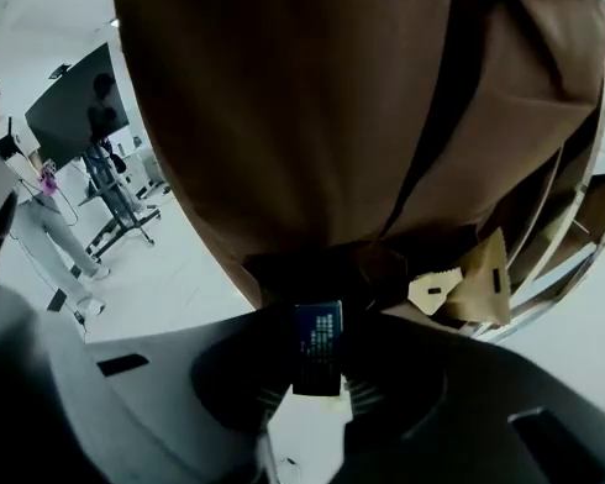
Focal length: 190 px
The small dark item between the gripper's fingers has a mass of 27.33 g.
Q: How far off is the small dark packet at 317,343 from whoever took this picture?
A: ~91 mm
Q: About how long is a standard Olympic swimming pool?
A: A standard Olympic swimming pool is 50 metres long.
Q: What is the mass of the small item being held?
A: 27.33 g
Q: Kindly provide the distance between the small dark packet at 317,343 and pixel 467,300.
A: ~107 mm
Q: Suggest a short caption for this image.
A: Gripper holding a small dark item
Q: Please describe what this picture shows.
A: A gripper's dark fingers hold a small dark rectangular item with pale print in front of a large brown surface, with a white room, a screen on a wheeled stand and a person in light trousers in the background.
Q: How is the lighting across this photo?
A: The room in the background is bright and washed out, while the area close to the camera is dark.
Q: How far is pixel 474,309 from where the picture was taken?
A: ~106 mm
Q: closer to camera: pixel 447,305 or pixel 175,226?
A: Pixel 447,305
